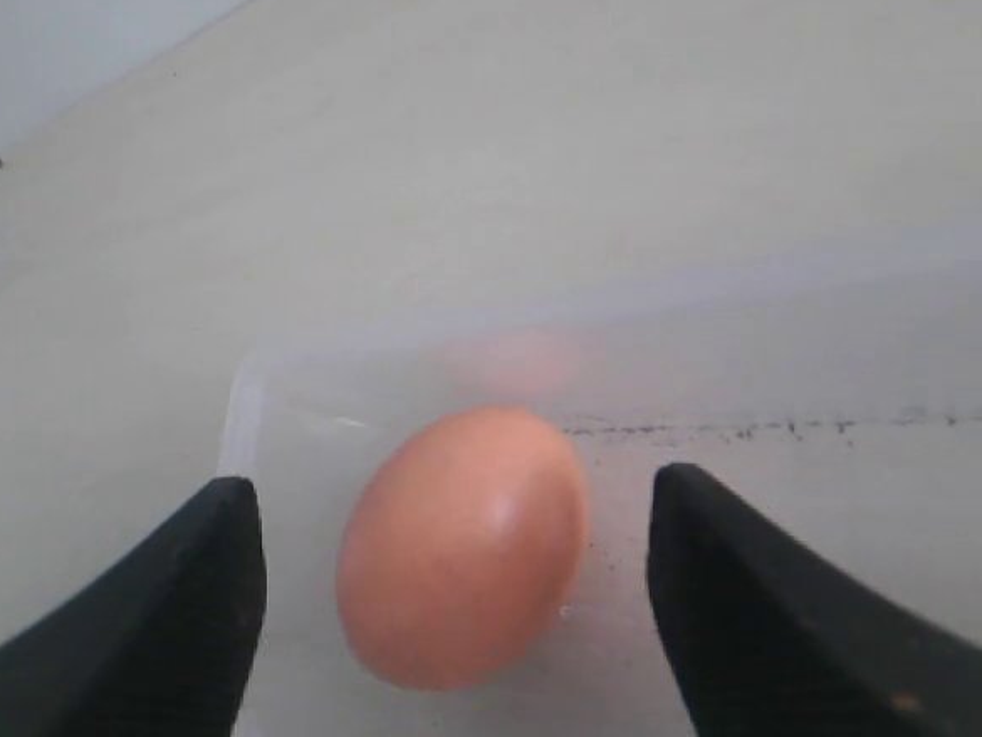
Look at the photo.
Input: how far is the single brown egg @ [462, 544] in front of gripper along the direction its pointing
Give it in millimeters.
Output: The single brown egg @ [462, 544]: 19 mm.
